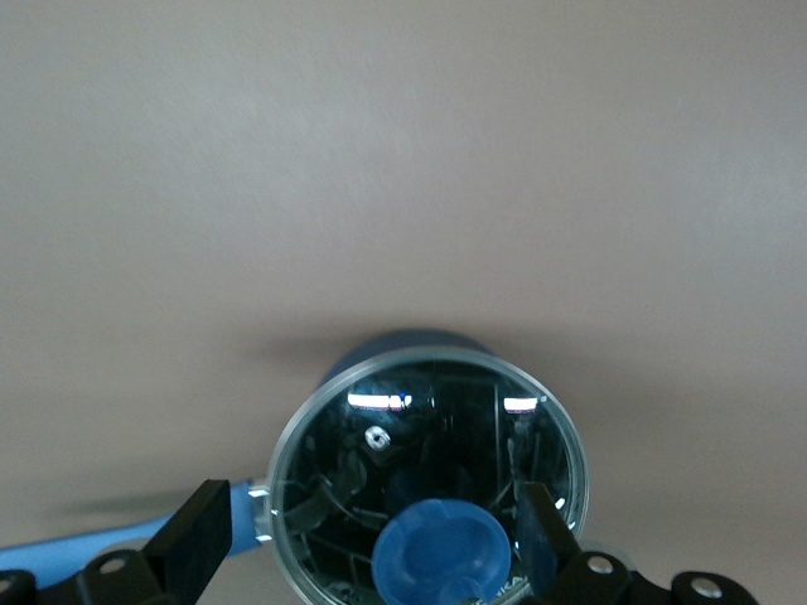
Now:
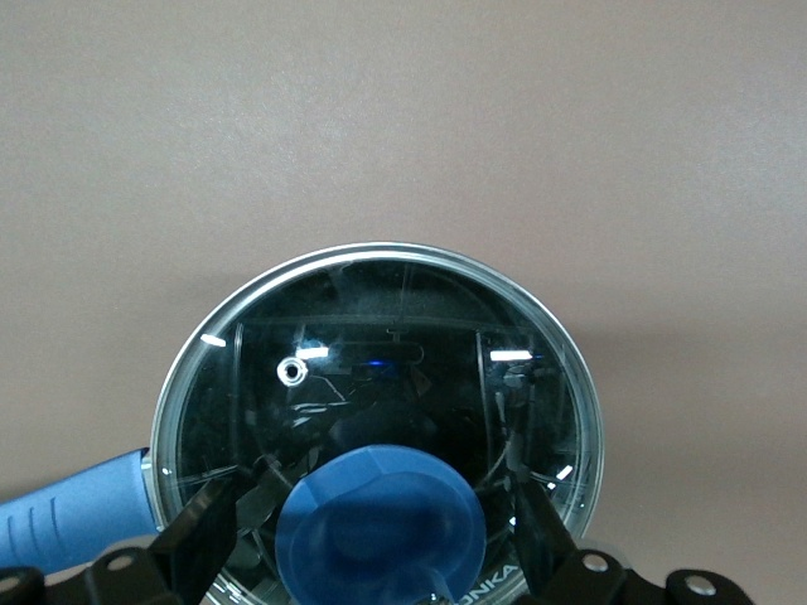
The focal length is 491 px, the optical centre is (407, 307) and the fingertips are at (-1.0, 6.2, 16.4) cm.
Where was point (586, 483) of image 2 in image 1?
[576, 510]
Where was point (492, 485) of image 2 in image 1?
[501, 511]
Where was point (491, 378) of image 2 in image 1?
[504, 428]
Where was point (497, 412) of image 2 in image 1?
[507, 456]
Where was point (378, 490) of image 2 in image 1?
[442, 527]
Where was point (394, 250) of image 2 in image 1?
[436, 350]
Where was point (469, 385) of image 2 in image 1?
[486, 434]
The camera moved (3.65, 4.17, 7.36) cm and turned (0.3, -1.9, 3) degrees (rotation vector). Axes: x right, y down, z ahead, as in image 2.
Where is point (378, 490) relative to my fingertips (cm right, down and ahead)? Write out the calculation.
Match in image 1: (442, 527)
Lens distortion: small
Without the rotation = (442, 527) rotated by (-0.3, 1.9, -3) degrees = (470, 528)
Shift in x = 470 - 378 = 92 px
Pixels from centre = 470 - 407 = 63 px
Depth = (focal length × move right - pixels from centre × move ahead) / shift = (491 × 3.65 - 63 × 7.36) / 92 = (1792.15 - 463.68) / 92 = 1328.47 / 92 = 14.4 cm
Right of the camera = (x - centre x) × depth / focal length = (378 - 407) × 14.4 / 491 = -0.9 cm
Down from the camera = (y - centre y) × depth / focal length = (490 - 307) × 14.4 / 491 = 5.4 cm
Offset = (right, down, depth) - fingertips = (-0.9, 5.4, 14.4) - (-1.0, 6.2, 16.4) = (0.1, -0.8, -2.0) cm
Between the fingers? yes
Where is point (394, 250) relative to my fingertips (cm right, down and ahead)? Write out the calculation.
Match in image 1: (436, 350)
Lens distortion: small
Without the rotation = (436, 350) rotated by (-0.3, 1.9, -3) degrees = (455, 351)
Shift in y = 351 - 250 = 101 px
Pixels from centre = 351 - 307 = 44 px
Depth = (focal length × move down - pixels from centre × move ahead) / shift = (491 × 4.17 - 44 × 7.36) / 101 = (2047.47 - 323.84) / 101 = 1723.63 / 101 = 17.1 cm
Right of the camera = (x - centre x) × depth / focal length = (394 - 407) × 17.1 / 491 = -0.5 cm
Down from the camera = (y - centre y) × depth / focal length = (250 - 307) × 17.1 / 491 = -2.0 cm
Offset = (right, down, depth) - fingertips = (-0.5, -2.0, 17.1) - (-1.0, 6.2, 16.4) = (0.5, -8.2, 0.7) cm
Between the fingers? no
